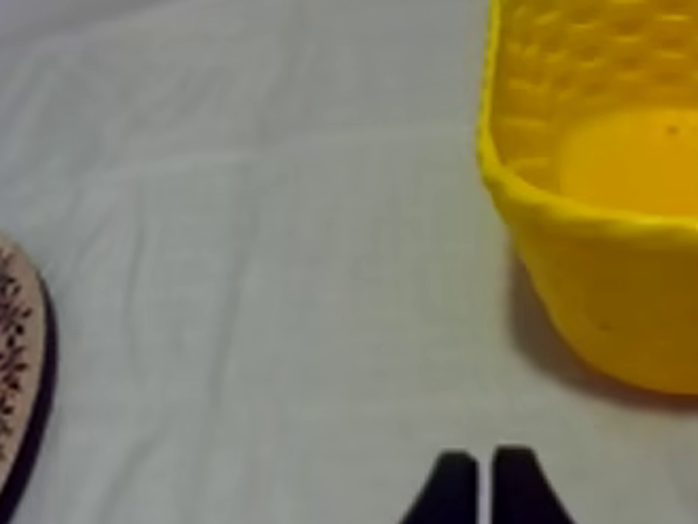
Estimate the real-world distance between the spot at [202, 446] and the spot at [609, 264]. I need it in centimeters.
Estimated: 17.6 centimeters.
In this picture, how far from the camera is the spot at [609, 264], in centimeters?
24.7 centimeters from the camera.
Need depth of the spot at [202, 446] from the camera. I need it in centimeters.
Approximately 32.4 centimeters.
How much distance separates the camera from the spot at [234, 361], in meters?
It's roughly 0.353 meters from the lens.
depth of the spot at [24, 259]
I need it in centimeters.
Estimated at 41.5 centimeters.
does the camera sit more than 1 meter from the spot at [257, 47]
No
